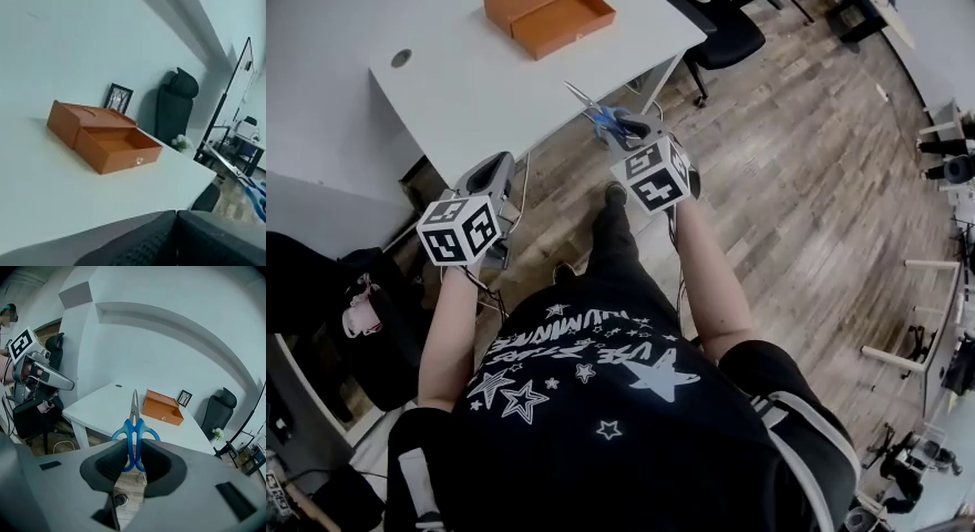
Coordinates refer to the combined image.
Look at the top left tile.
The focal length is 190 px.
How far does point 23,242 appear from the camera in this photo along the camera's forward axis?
0.236m

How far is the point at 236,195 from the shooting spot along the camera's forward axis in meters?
2.762

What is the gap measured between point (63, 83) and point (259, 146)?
3395 mm

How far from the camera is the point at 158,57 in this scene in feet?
3.807

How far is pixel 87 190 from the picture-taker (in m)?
0.393

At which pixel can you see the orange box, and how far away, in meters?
(104, 138), 0.634 meters

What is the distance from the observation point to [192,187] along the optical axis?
56.0 cm

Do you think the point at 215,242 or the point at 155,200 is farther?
the point at 155,200

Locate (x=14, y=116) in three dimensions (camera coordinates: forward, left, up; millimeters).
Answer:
(578, 371, 47)

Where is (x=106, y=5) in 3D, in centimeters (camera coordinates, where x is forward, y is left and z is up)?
(72.4, 13.1, 52.8)

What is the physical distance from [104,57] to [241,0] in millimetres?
1452

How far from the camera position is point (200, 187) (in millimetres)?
577

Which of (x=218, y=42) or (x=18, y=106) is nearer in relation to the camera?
(x=18, y=106)

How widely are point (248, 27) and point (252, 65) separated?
522 millimetres

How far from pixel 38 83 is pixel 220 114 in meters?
1.629

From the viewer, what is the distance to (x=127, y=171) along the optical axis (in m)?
0.524

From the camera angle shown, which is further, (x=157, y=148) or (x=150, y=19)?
(x=150, y=19)

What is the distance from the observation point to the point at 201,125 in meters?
2.516
